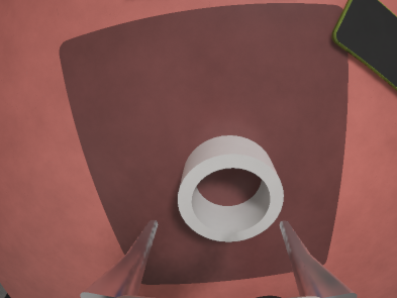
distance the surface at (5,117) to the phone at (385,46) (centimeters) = 46.1
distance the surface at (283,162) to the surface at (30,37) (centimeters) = 32.4
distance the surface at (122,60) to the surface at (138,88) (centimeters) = 3.2
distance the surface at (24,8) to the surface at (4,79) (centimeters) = 9.0
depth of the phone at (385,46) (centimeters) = 19.9
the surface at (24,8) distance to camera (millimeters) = 213
